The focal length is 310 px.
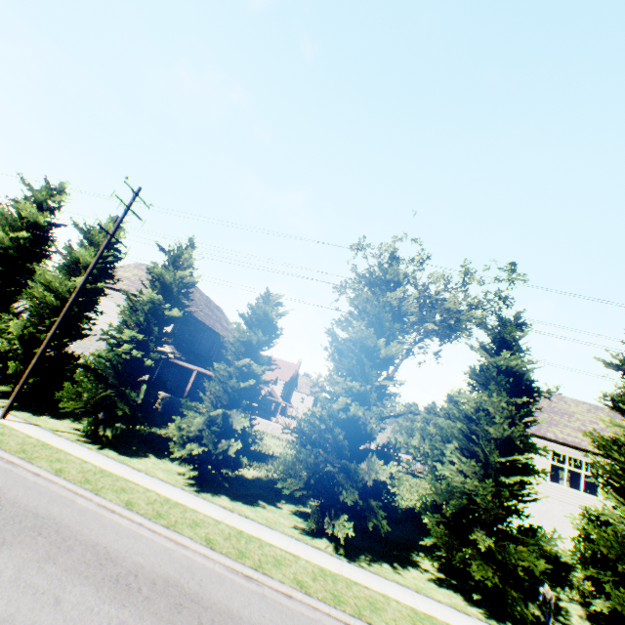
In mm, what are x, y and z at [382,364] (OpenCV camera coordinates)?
(2959, 2214, 13242)

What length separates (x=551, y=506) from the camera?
1914 cm

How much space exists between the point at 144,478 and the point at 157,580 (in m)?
5.86

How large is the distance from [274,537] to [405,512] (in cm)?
991

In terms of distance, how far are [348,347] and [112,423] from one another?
10.7 m

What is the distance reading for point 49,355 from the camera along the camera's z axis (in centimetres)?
1723

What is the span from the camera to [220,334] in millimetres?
30219

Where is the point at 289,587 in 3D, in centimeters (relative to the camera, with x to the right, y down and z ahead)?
(-56, 671, 763)

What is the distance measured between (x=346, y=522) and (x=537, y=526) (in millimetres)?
6660

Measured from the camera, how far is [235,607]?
645 centimetres

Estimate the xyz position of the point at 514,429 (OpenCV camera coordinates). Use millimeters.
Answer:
(7083, 4099, 10977)

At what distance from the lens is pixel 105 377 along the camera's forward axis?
15.2 metres

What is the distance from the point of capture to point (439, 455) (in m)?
45.4

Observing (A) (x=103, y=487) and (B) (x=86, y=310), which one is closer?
(A) (x=103, y=487)

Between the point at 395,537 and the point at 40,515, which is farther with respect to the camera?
the point at 395,537

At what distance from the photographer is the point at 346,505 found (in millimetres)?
11906

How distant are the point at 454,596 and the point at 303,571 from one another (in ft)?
19.7

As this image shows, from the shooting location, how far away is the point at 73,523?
24.4ft

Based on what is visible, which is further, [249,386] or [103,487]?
[249,386]

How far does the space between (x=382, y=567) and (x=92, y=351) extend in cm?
2365

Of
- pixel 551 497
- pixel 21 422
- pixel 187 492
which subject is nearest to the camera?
pixel 187 492

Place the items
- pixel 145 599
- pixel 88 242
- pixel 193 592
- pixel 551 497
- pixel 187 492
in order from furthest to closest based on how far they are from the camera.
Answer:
pixel 551 497
pixel 88 242
pixel 187 492
pixel 193 592
pixel 145 599

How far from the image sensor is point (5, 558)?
5.69 metres
